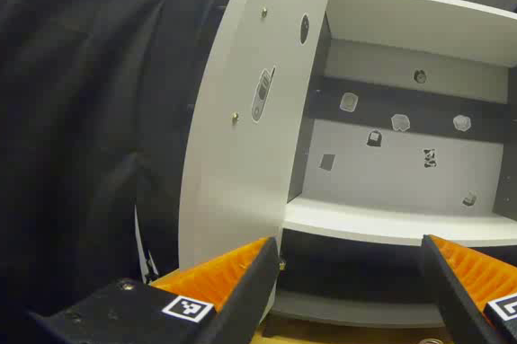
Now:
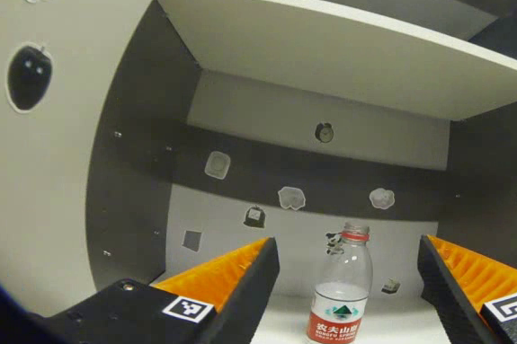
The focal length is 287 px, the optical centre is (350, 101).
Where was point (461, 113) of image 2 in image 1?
[513, 61]
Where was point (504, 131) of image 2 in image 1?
out of view
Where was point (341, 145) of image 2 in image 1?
[432, 85]
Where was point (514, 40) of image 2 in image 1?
out of view
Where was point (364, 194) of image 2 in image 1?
[450, 119]
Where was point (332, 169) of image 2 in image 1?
[427, 102]
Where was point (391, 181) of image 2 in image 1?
[468, 110]
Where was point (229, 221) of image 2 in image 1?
[356, 143]
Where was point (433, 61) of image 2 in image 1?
[485, 23]
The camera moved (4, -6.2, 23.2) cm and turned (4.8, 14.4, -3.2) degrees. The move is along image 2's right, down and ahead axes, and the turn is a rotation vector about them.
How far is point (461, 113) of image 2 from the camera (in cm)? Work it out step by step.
In image 1: (513, 61)
Lens distortion: too large to triangulate
Estimated depth ≈ 48.3 cm
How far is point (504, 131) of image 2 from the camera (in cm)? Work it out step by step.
In image 1: out of view, so can't triangulate
Estimated depth ≈ 39.0 cm
